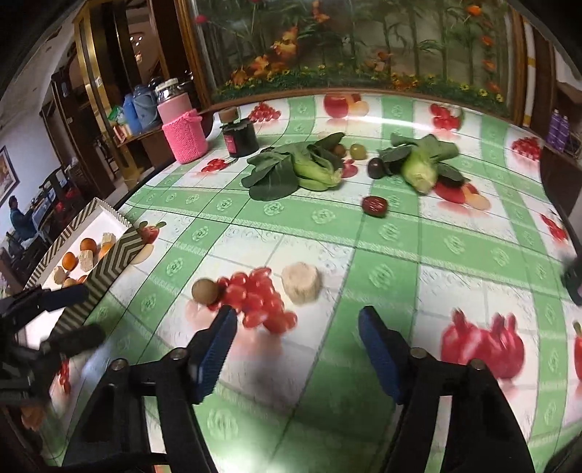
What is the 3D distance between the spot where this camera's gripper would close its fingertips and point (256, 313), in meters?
0.045

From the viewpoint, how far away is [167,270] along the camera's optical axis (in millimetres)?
205

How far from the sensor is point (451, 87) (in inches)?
26.18

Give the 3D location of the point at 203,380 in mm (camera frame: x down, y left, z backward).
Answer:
(47, 34, -66)

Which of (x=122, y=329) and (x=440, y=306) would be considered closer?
(x=440, y=306)

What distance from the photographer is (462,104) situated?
2.194 ft

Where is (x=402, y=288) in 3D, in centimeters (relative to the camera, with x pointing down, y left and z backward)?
(2.9, -8.0, -15.6)

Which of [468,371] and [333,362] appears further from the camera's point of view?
[333,362]

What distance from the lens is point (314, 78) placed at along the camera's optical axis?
89.7 cm

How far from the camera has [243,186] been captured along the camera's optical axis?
11.30 inches

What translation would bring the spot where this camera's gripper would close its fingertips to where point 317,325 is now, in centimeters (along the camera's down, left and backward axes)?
(1.5, -1.3, -1.9)

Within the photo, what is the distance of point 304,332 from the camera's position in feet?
0.479

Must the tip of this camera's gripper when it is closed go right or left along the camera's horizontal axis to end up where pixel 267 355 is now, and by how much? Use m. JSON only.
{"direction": "left", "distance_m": 0.021}

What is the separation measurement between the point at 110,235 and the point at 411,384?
1.143 feet

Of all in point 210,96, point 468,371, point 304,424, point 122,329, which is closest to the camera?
point 468,371

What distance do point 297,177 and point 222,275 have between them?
0.139 m

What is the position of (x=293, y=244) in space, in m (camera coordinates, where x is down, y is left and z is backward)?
(-0.006, 0.003, -0.202)

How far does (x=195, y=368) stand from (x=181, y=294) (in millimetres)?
134

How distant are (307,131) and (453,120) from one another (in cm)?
28.1

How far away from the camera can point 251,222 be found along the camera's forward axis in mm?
231

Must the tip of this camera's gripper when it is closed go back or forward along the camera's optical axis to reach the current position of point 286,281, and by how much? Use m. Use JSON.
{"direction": "forward", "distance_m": 0.026}

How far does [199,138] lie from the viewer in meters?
0.382

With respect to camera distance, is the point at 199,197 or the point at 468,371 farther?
the point at 199,197

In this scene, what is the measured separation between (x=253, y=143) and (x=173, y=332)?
32.6cm

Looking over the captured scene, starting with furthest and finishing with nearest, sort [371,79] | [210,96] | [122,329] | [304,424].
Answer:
[210,96] → [371,79] → [122,329] → [304,424]

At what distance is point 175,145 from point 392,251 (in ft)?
1.416

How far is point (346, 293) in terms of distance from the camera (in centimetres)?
16.1
